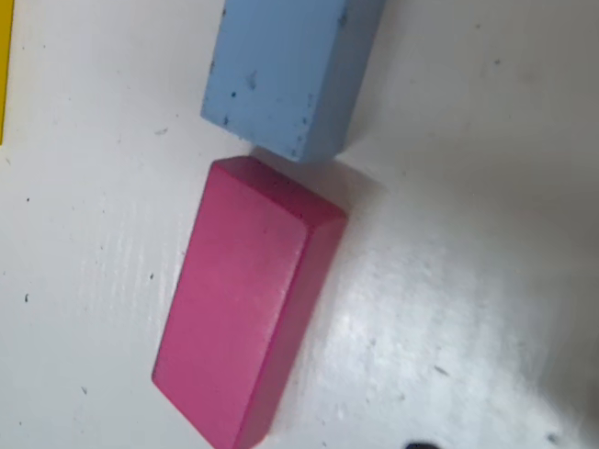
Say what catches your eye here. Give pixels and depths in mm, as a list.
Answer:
- magenta block [242, 303]: 143 mm

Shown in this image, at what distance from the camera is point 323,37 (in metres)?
0.122

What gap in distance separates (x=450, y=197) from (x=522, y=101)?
2.0 cm

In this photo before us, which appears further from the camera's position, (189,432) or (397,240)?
(189,432)

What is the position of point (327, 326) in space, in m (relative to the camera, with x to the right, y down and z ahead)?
(0.004, 0.020, 0.150)

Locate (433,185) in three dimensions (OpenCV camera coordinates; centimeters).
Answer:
(2.3, -0.8, 13.3)

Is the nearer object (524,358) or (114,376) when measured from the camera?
(524,358)

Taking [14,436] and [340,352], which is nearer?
[340,352]

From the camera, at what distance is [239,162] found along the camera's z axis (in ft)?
0.477

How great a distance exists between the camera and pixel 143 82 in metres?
0.164

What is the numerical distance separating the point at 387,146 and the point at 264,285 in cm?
3.6

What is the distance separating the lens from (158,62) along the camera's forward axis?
0.526ft

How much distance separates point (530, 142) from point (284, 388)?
2.88 inches

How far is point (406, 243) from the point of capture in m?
0.138

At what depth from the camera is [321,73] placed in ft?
0.405

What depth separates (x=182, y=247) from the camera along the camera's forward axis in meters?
0.166

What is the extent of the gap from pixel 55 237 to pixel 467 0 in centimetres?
13.6

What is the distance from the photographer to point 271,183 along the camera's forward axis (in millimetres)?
142
